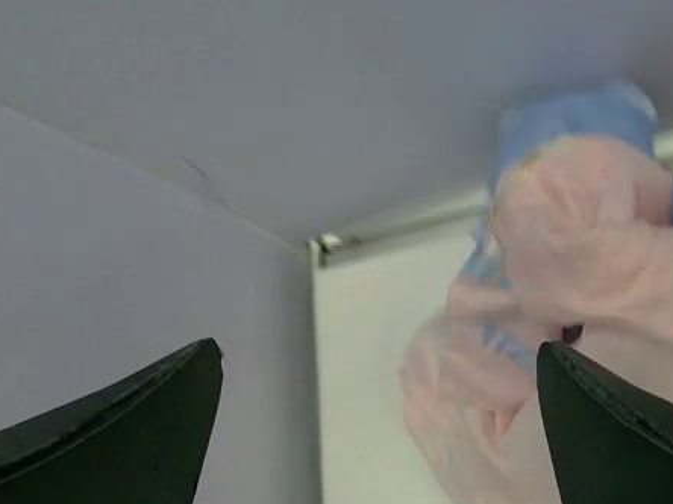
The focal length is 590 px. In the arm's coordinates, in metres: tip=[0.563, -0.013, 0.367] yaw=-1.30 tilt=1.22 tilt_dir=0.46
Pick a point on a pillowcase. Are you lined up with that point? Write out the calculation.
Pillowcase: pixel (631, 262)
Going straight down, the gripper lands at: (601, 423)
Offset right in the picture ≈ 0.048 m
Offset up in the picture ≈ 0.068 m
Picture right, in the arm's axes = (cos(yaw), sin(yaw)) = (cos(-1.30), sin(-1.30)) = (0.267, -0.964)
Picture up, in the arm's axes = (-sin(yaw), cos(yaw)) = (0.964, 0.267)
Move = offset right × picture right + offset up × picture up = 0.048 × (0.267, -0.964) + 0.068 × (0.964, 0.267) = (0.078, -0.028) m
Target = tip + move = (0.563, -0.013) + (0.078, -0.028) = (0.641, -0.041) m
Distance to move = √(0.078² + (-0.028)²) = 0.083 m
Lined up (within 0.02 m)? 0.083 ≥ 0.02, so no
